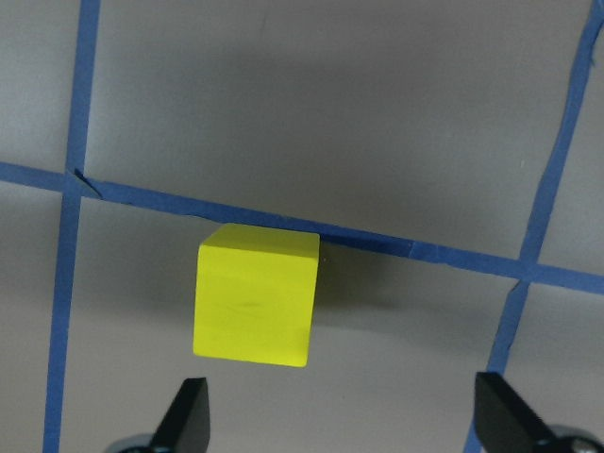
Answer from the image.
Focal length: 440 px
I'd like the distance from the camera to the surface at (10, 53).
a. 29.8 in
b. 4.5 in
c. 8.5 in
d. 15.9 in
c. 8.5 in
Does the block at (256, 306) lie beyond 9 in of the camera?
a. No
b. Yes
a. No
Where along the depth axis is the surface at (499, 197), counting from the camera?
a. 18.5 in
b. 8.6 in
b. 8.6 in
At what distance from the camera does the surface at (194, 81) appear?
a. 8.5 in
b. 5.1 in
a. 8.5 in
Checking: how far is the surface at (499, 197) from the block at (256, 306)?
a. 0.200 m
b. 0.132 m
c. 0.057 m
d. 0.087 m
b. 0.132 m
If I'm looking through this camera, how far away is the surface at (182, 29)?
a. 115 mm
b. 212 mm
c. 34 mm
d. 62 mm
b. 212 mm
